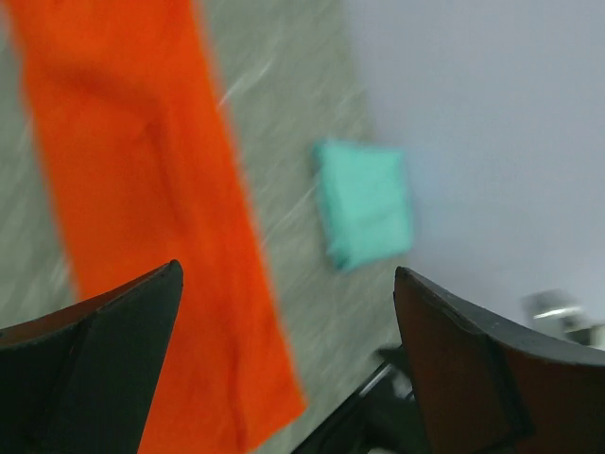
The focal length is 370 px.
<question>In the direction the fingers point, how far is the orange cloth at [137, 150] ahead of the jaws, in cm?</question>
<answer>About 22.0 cm, forward only.</answer>
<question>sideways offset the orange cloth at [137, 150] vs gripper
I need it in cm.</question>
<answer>Best guess: 16.5 cm left.</answer>
